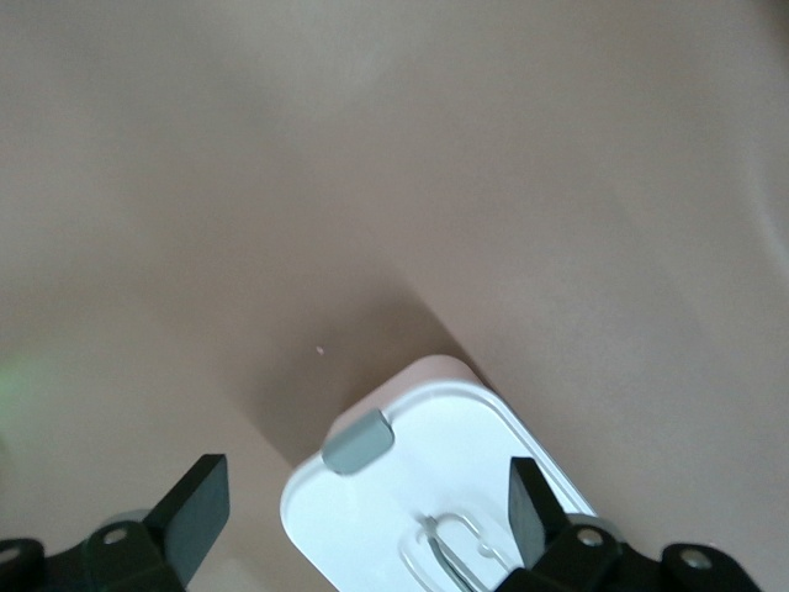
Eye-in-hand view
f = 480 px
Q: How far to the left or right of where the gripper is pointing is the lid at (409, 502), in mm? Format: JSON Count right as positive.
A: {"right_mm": 20}
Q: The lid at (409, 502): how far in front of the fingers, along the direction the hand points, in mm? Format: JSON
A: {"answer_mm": 246}
